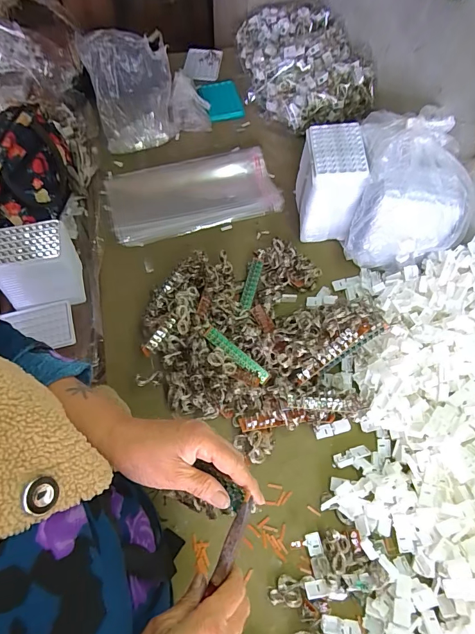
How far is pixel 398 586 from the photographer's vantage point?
0.441 meters

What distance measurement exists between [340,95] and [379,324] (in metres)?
0.542

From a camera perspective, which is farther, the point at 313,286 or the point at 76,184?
the point at 76,184

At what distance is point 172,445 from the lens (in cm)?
30.1

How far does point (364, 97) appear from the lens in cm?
87.1

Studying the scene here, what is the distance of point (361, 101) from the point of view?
87.0 centimetres

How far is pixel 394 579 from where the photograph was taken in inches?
17.31

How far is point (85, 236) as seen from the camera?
0.783 meters

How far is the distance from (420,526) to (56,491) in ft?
1.547

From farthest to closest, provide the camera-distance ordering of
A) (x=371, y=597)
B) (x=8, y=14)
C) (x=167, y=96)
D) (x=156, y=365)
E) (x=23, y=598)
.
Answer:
1. (x=8, y=14)
2. (x=167, y=96)
3. (x=156, y=365)
4. (x=371, y=597)
5. (x=23, y=598)

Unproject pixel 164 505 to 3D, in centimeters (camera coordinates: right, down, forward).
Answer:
(-10.5, 27.4, 50.3)

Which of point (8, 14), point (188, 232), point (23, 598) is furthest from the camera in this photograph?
point (8, 14)

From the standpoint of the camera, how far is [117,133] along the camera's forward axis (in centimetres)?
87.8

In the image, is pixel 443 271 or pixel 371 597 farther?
pixel 443 271

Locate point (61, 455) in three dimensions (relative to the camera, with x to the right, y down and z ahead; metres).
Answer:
(-0.120, 0.096, 0.243)

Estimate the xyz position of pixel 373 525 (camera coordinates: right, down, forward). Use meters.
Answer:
(0.187, 0.290, 0.484)

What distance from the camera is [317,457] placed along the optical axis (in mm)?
536

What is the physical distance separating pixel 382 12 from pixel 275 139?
30.7 cm

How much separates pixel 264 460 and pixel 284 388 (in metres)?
0.113

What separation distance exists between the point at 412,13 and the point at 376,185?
0.388 meters

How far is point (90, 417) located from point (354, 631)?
1.424 ft

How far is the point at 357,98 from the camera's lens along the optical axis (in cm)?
86.2

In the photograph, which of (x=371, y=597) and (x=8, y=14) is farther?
(x=8, y=14)
